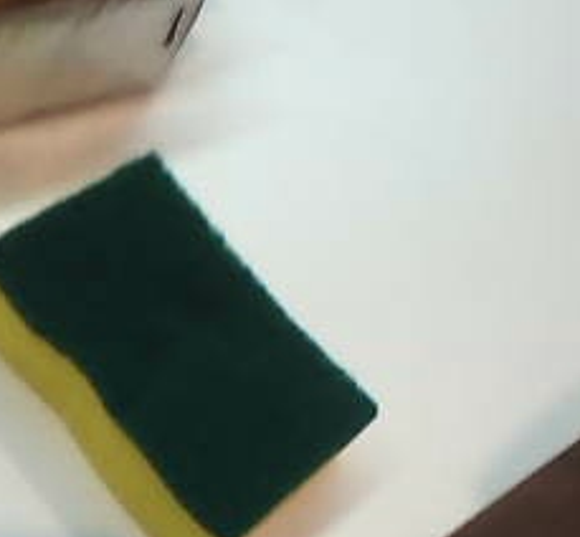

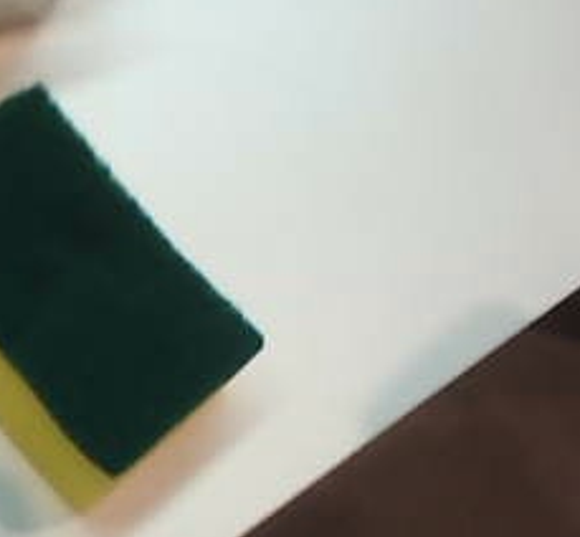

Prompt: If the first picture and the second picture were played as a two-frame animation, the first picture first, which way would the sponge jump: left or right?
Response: Left

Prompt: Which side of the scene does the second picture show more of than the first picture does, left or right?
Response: Right

